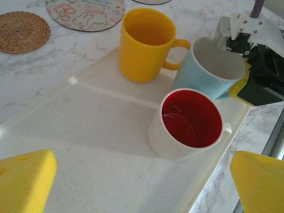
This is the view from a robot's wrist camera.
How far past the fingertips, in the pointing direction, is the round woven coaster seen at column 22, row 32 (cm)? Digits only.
27.8
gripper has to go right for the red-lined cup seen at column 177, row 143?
yes
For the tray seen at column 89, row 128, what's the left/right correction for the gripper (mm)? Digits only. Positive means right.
-84
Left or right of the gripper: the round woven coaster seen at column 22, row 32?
left
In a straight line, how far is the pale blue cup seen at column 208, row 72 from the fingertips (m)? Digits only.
0.165
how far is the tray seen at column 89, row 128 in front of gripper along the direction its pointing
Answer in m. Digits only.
0.146
